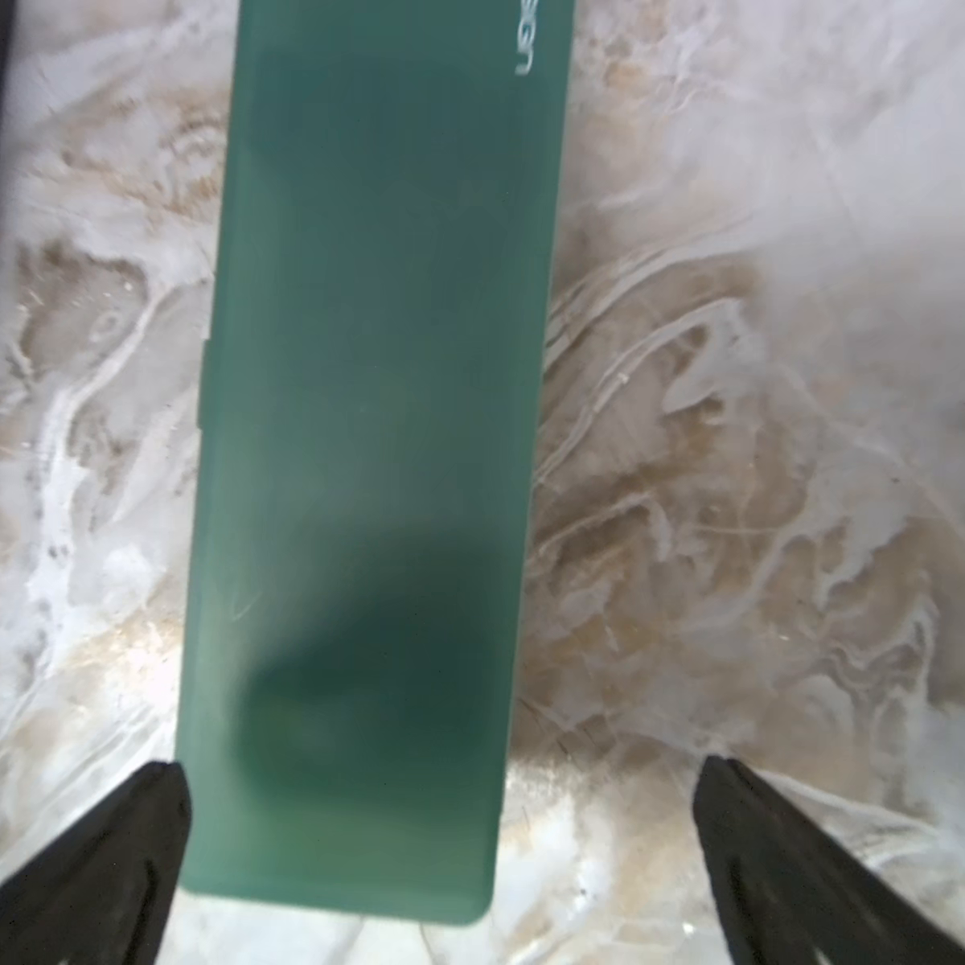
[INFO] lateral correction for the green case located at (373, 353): left
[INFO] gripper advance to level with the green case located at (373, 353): 4.5 centimetres
